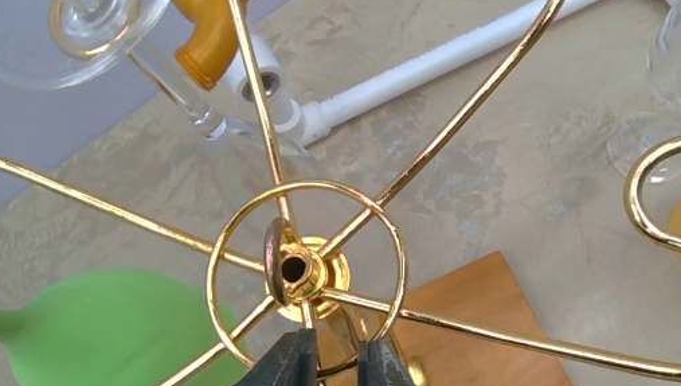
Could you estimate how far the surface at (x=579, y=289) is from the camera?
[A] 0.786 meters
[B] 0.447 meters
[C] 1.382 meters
B

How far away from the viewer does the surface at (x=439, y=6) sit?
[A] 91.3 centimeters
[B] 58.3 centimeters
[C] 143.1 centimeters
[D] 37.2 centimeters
B

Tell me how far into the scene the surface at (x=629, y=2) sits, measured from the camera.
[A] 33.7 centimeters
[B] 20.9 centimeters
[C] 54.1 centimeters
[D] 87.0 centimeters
C

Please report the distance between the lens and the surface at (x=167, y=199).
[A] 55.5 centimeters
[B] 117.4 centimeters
A

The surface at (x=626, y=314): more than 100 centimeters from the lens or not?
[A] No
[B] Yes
A

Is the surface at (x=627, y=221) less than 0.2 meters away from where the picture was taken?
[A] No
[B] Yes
A

